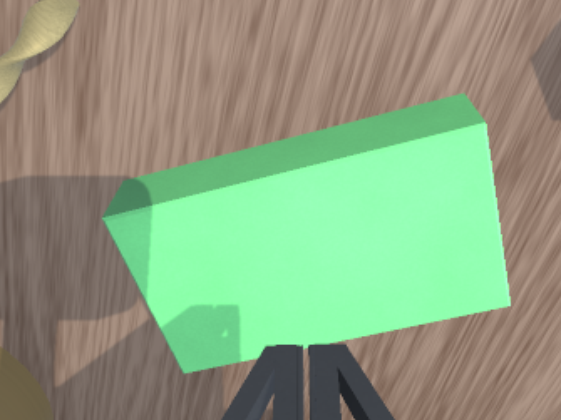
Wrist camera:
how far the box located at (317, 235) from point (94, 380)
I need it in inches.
around 4.3 in
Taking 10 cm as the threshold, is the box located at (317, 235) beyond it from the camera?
yes
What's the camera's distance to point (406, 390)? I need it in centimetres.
around 20.2 cm
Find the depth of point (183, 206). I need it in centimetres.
around 14.1 cm
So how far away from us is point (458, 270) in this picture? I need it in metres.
around 0.148 m
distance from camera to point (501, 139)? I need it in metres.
around 0.152 m
